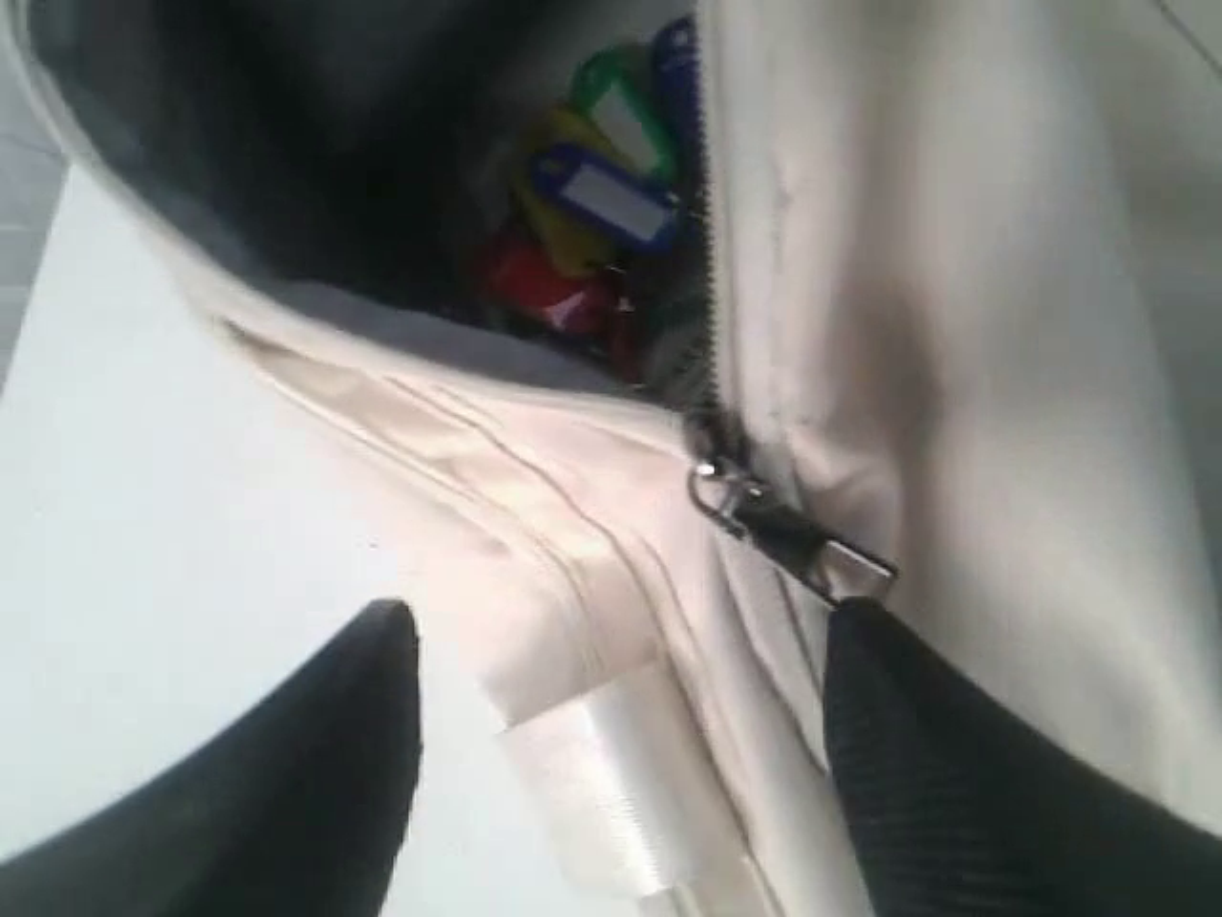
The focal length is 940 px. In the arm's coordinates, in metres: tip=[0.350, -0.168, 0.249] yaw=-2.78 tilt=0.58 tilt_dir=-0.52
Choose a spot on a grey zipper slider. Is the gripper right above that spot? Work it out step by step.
Grey zipper slider: at (745, 507)
Spot straight below the gripper: (860, 554)
Gap right in the picture ≈ 0.008 m (as if seen from straight overhead; perspective puts the point's pixel left of the landing spot)
Gap up in the picture ≈ 0.019 m
Picture right, in the arm's axes = (cos(yaw), sin(yaw)) = (cos(-2.78), sin(-2.78)) = (-0.935, -0.354)
Picture up, in the arm's axes = (-sin(yaw), cos(yaw)) = (0.354, -0.935)
Move = gap right × picture right + gap up × picture up = 0.008 × (-0.935, -0.354) + 0.019 × (0.354, -0.935) = (-0.001, -0.021) m
New position = tip + move = (0.350, -0.168) + (-0.001, -0.021) = (0.349, -0.189) m
Distance to move = √((-0.001)² + (-0.021)²) = 0.021 m
Lined up (within 0.02 m)? 0.021 ≥ 0.02, so no
